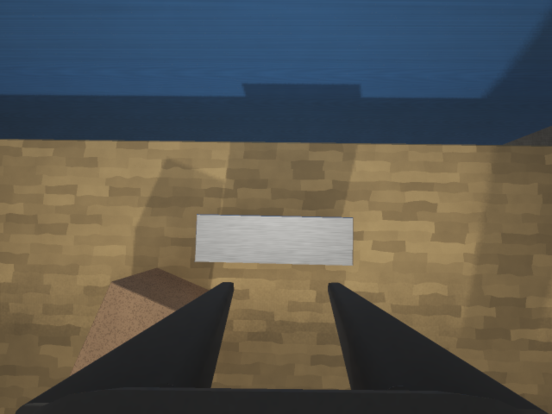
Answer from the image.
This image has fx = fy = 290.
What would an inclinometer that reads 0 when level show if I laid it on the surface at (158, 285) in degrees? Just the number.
90
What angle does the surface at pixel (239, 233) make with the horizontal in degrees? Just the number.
0
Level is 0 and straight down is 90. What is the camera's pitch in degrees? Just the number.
85
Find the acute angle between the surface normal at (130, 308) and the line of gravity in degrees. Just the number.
0
